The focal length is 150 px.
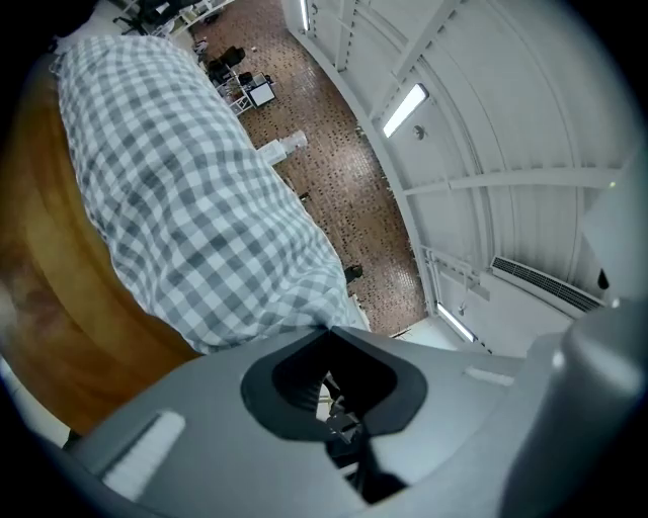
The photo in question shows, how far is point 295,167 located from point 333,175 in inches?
29.84

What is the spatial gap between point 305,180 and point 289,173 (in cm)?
34.5

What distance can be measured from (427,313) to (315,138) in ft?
17.53

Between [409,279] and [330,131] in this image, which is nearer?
[330,131]

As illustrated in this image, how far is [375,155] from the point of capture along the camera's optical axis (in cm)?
271.6

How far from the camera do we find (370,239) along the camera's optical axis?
10.486 ft

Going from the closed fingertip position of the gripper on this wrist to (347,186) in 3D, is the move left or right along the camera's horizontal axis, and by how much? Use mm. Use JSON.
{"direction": "right", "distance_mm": 394}

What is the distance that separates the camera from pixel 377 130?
2.57 m

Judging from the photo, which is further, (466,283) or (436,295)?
(436,295)

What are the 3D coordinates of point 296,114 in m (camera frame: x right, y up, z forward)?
(-0.613, 2.729, 2.391)

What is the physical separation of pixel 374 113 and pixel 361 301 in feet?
13.54

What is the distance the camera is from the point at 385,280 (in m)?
3.51

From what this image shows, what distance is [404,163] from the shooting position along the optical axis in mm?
2722

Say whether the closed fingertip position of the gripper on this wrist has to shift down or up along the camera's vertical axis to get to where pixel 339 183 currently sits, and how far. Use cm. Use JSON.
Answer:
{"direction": "up", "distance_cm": 140.8}

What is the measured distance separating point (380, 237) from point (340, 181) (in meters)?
1.42

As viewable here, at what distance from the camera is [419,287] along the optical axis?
3.66 m

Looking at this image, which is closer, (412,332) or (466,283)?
(466,283)

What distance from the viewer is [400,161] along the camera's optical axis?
275.4 cm

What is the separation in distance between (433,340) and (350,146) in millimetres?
5085

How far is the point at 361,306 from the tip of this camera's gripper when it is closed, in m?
3.85

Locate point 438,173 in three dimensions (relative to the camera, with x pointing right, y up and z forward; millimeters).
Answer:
(1854, 1325, 2058)

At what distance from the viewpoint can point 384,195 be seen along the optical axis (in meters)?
2.96

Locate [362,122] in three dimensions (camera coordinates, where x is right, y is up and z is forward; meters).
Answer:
(0.715, 2.615, 2.499)

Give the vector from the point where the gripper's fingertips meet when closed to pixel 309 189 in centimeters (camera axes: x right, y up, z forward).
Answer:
(-35.5, 128.0, 272.8)

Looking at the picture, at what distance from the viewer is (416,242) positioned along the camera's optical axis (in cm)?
325.6
